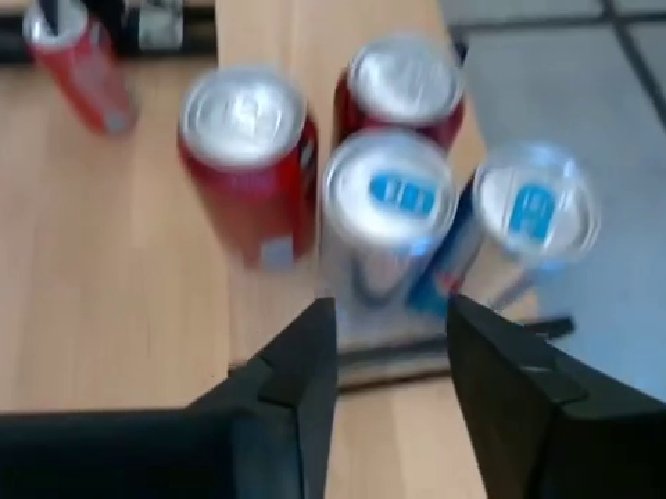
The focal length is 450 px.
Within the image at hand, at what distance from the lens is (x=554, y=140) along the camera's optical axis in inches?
60.35

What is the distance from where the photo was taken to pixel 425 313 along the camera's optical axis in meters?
0.248

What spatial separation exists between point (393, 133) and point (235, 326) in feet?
0.534

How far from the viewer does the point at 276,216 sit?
224 mm

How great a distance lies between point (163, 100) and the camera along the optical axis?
1.733 ft

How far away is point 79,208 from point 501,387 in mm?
495

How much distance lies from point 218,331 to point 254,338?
0.531 feet

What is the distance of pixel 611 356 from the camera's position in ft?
4.154

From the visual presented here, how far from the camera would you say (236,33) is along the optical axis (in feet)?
1.239

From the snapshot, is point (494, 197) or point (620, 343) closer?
point (494, 197)

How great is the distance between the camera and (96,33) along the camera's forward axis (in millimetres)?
411

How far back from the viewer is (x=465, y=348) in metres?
0.091

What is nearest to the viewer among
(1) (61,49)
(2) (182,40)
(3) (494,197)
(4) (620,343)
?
(3) (494,197)

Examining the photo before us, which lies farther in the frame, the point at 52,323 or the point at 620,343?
the point at 620,343

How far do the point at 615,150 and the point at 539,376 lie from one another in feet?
5.874

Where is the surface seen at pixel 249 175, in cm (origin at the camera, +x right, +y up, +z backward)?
(-3.6, 3.2, -19.2)

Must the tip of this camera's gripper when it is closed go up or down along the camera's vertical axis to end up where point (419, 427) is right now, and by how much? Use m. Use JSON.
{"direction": "down", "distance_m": 0.142}

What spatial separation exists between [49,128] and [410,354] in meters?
0.483

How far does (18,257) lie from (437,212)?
0.449 m

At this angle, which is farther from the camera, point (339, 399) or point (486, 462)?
point (339, 399)

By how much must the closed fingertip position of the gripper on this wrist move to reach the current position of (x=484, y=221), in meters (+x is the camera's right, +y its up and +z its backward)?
(0.043, 0.029, -0.055)

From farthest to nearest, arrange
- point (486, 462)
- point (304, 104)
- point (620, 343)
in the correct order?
point (620, 343), point (304, 104), point (486, 462)

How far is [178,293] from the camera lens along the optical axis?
1.442 feet

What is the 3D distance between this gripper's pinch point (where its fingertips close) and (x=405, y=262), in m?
0.069

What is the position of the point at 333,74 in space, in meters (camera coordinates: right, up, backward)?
(0.001, 0.142, -0.363)

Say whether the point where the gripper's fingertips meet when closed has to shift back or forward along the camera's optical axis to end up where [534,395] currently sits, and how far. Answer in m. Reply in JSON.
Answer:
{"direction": "back", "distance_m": 0.043}

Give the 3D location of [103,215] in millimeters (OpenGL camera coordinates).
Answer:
(-237, 35, -468)
